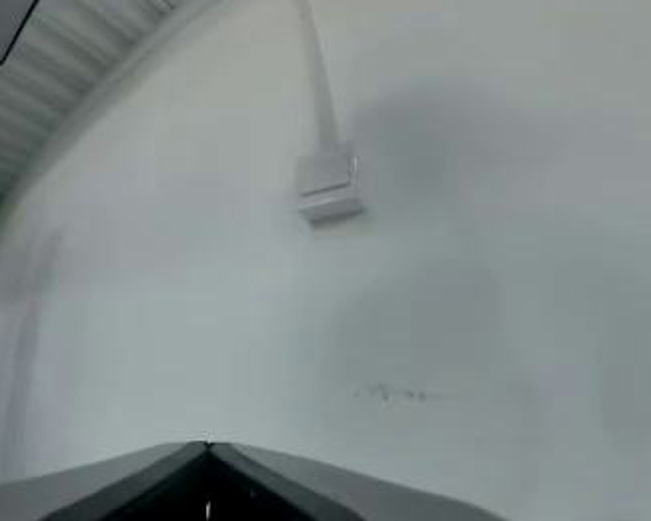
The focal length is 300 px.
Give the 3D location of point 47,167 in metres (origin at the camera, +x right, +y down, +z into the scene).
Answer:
(-1.501, -0.600, 1.191)

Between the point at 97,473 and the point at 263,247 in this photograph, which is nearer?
the point at 97,473

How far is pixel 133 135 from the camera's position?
2.512ft

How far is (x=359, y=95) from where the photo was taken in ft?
1.564

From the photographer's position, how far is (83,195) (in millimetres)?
809

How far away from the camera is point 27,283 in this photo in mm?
862

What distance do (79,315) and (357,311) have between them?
72.2cm

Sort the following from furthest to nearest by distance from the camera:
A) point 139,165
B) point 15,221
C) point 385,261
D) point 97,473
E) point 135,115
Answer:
point 15,221 → point 135,115 → point 139,165 → point 385,261 → point 97,473

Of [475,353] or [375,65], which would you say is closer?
[475,353]

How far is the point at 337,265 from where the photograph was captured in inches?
15.79

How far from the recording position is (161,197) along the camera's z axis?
1.962 ft

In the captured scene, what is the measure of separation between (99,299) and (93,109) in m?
1.112

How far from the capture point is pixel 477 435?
28.5 cm

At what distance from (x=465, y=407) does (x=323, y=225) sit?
27.8 cm

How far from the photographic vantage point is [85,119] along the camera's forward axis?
1088mm

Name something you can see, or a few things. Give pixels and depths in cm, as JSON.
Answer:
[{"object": "wall", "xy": [481, 187], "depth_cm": 36.8}]

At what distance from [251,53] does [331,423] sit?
2.492 ft

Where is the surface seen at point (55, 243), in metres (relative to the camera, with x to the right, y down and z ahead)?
(-0.980, -0.093, 0.817)
